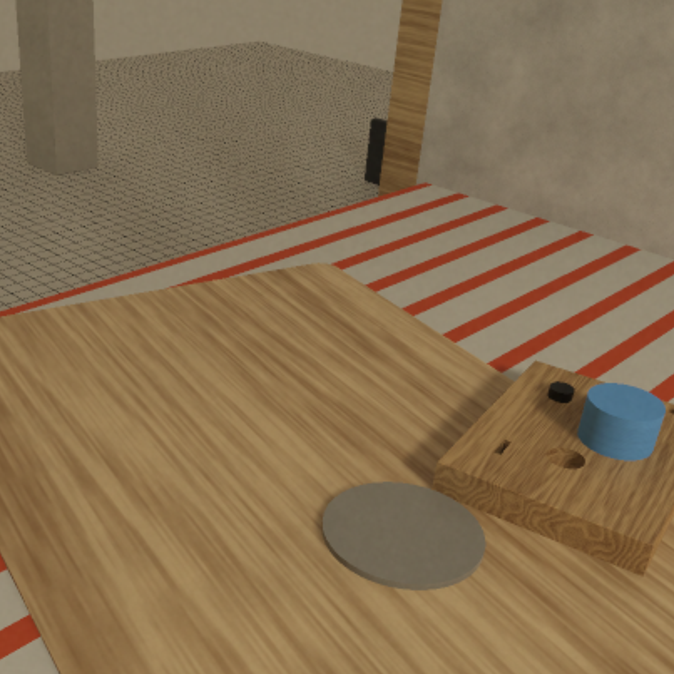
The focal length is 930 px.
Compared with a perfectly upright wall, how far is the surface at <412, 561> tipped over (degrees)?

about 90 degrees

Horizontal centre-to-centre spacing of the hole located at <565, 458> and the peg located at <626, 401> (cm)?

about 4 cm

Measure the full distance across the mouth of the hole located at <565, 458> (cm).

about 2 cm

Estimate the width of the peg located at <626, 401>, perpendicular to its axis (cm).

about 4 cm

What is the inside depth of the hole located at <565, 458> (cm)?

about 1 cm

